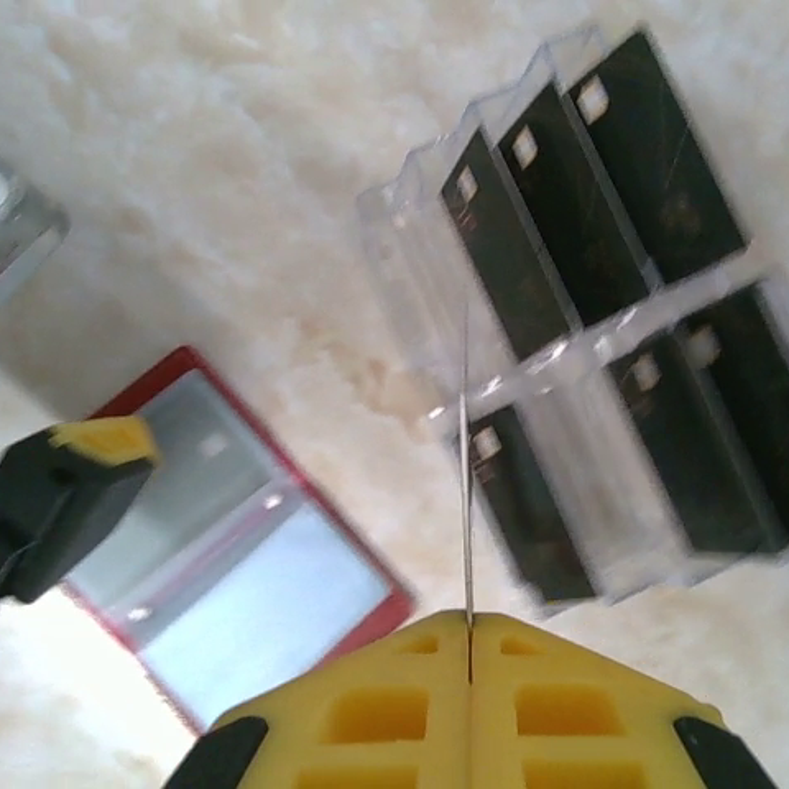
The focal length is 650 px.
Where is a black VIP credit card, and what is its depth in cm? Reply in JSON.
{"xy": [627, 106], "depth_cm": 22.8}
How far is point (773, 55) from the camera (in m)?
0.351
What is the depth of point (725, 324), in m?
0.220
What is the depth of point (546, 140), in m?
0.239
